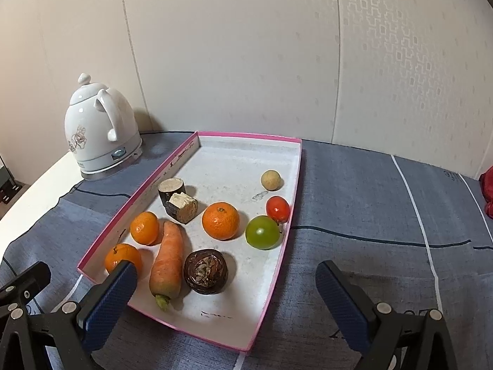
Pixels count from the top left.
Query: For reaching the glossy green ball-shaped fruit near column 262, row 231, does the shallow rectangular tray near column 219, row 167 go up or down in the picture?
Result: down
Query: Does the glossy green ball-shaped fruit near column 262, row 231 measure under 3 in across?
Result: yes
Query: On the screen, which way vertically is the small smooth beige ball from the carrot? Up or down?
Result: up
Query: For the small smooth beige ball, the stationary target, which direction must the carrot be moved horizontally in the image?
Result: right
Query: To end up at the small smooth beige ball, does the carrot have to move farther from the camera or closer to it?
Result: farther
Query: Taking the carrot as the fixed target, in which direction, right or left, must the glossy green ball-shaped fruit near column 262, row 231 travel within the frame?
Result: left
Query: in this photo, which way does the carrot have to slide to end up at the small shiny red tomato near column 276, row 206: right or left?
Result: right
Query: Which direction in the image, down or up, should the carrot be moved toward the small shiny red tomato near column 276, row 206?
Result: up
